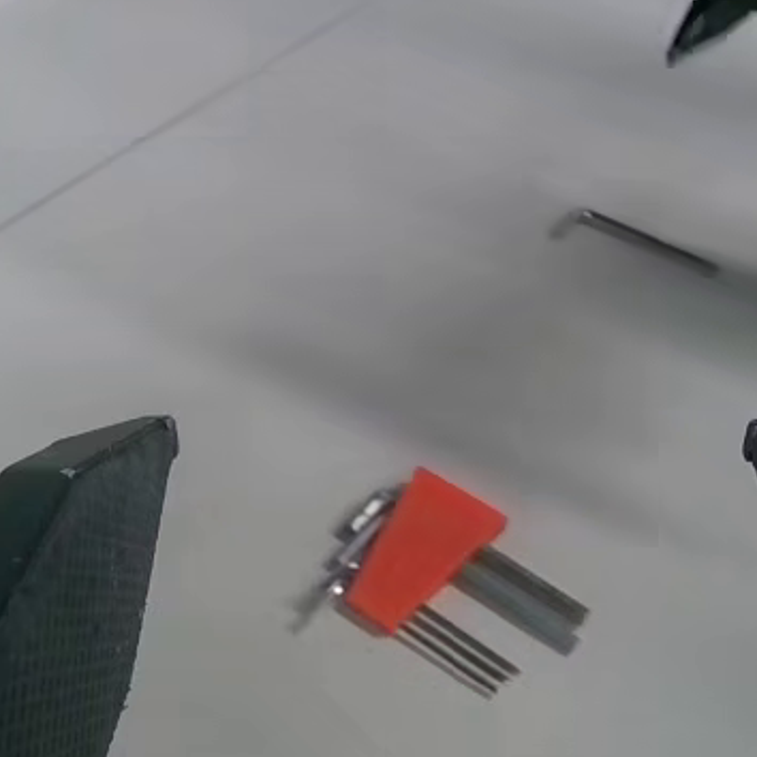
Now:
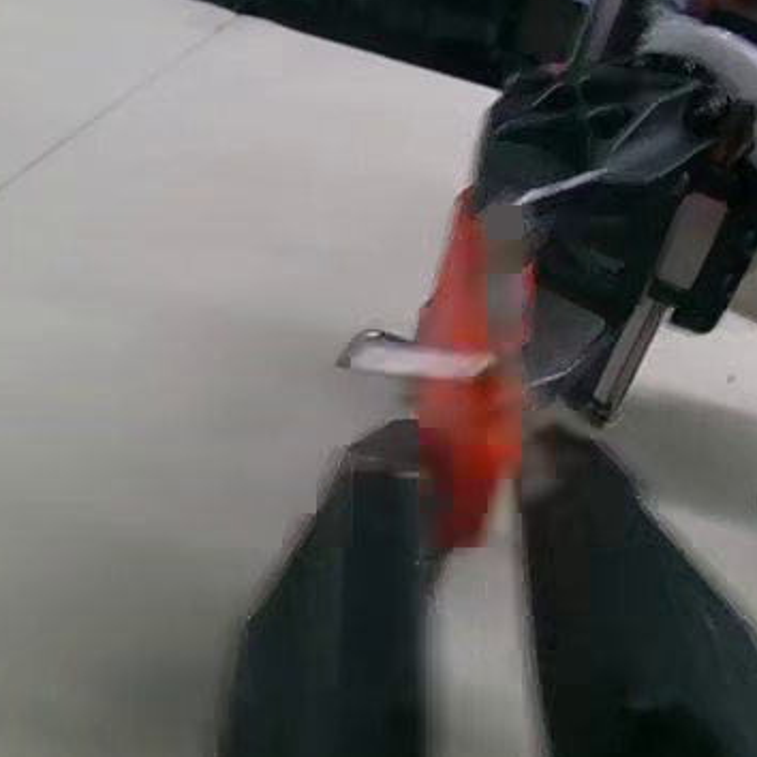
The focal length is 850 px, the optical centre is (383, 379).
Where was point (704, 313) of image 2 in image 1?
moved
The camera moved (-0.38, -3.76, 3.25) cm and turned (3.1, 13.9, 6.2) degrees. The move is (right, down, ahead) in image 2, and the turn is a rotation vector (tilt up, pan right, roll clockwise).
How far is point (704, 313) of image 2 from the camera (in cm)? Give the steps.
Same point in image 1: it moved, so can't triangulate
Depth ~ 18.1 cm
